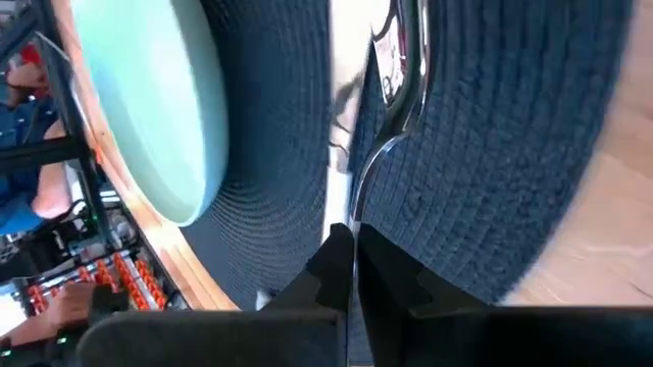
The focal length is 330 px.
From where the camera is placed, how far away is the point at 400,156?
0.397ft

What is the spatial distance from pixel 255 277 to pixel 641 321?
0.236m

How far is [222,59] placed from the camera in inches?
7.02

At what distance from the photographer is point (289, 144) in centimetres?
16.4

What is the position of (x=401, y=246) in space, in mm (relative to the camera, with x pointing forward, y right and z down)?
(135, 31, 25)

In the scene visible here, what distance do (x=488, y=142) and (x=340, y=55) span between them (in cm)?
6.1

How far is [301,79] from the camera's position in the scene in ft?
0.466

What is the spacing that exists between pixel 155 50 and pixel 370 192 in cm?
19.1

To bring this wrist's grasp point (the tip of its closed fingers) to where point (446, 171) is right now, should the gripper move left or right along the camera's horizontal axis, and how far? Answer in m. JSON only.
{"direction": "right", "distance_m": 0.030}

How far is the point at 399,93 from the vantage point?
0.111m

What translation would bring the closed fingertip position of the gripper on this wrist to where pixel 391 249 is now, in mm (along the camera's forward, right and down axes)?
(-25, 6, -2)

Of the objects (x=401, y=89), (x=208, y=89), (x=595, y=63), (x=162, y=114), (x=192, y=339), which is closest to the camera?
(x=192, y=339)

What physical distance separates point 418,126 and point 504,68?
31 mm

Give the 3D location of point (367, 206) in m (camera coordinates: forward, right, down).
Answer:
(0.142, 0.018, 0.009)

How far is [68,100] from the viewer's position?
551 millimetres

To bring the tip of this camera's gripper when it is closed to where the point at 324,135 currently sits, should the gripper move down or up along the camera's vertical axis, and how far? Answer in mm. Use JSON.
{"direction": "up", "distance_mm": 40}

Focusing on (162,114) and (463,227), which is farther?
(162,114)

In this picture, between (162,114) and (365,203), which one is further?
(162,114)

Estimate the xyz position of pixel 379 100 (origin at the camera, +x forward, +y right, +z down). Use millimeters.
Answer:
(118, 19, -30)

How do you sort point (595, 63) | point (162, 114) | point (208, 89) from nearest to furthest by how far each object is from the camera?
point (595, 63) → point (208, 89) → point (162, 114)

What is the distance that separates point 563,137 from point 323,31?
8.7cm

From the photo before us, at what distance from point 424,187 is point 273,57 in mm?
89

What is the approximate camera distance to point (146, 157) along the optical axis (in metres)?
0.296

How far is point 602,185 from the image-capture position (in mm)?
81

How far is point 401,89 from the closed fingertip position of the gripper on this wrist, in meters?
0.053

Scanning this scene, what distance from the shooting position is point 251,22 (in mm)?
153

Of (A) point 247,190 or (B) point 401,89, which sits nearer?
(B) point 401,89
